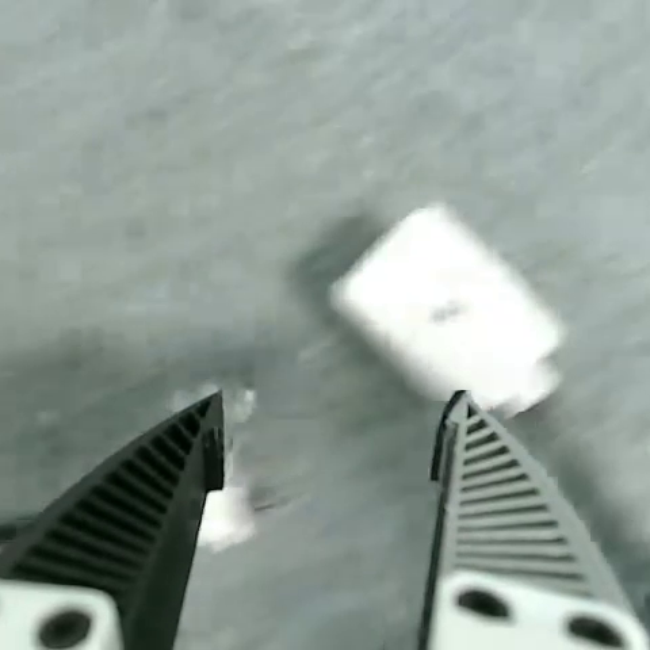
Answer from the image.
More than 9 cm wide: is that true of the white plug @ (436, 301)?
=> no
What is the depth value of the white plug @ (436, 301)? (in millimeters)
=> about 165 mm
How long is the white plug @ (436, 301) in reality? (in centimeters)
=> about 6.1 cm
